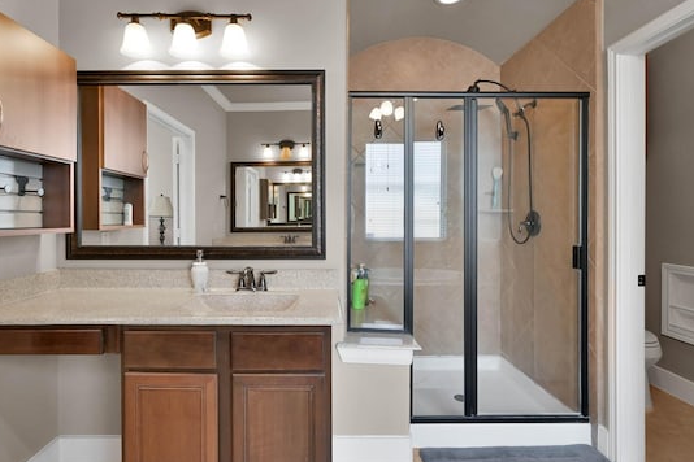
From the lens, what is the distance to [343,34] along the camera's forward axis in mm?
2141

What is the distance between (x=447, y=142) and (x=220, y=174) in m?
1.24

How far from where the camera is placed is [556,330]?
2.60 m

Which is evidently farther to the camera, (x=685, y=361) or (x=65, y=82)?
(x=685, y=361)

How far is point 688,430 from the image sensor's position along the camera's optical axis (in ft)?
8.58

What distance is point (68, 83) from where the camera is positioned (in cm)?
192

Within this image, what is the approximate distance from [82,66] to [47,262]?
97cm

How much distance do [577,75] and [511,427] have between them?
1924mm

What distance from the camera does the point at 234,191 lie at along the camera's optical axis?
7.29ft

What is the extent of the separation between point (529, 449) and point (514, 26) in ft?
8.17

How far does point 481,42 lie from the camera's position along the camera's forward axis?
309 cm

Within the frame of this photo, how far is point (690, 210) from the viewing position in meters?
2.92

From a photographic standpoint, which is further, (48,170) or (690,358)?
(690,358)

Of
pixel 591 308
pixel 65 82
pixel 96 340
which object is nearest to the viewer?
pixel 96 340

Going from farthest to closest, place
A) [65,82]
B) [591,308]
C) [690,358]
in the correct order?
[690,358] → [591,308] → [65,82]

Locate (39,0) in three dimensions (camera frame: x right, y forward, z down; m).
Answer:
(-1.41, 1.94, -1.06)

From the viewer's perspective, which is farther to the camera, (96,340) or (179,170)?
(179,170)

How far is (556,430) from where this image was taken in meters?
2.41

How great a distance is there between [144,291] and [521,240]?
210cm

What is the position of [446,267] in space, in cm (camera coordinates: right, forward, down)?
(56, 256, 21)

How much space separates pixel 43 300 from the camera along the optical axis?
1.87 m

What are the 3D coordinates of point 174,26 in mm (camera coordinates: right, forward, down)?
(-827, 2060, -981)

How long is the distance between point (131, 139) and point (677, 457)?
319 cm
